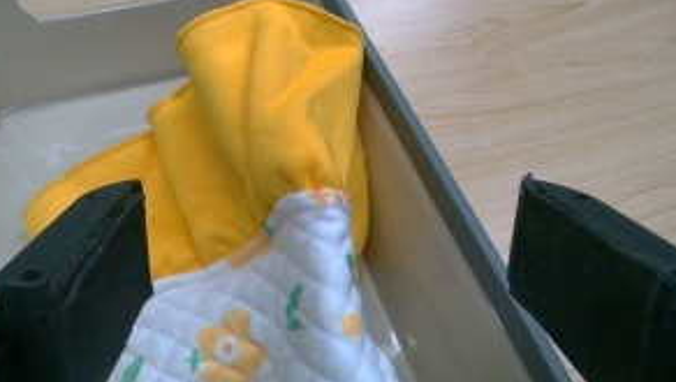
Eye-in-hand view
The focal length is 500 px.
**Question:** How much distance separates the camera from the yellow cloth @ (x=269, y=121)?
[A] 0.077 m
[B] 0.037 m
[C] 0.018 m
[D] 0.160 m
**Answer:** D

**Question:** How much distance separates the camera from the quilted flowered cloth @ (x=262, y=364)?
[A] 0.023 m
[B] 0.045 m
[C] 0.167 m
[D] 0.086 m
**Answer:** C

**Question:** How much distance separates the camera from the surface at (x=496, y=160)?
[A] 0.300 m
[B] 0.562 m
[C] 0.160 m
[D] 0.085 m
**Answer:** A

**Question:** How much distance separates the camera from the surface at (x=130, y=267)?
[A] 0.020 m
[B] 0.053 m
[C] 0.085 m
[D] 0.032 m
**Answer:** C

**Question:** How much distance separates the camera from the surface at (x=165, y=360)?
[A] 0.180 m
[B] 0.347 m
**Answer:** A

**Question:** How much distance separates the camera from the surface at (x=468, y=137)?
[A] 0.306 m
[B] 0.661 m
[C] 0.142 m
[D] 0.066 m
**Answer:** A

